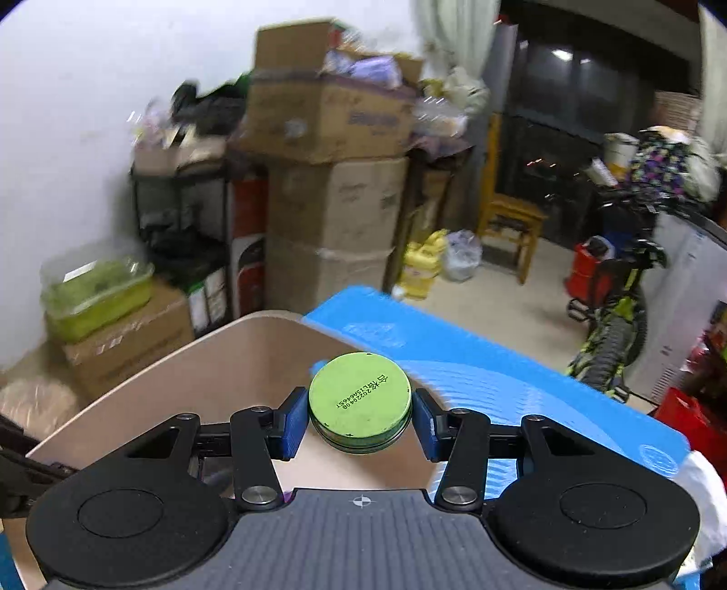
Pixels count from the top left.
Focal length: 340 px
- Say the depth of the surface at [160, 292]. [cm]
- 89.6 cm
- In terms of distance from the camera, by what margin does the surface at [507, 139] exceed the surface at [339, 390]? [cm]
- 235.1 cm
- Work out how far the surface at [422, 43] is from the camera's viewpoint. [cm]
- 142.7 cm
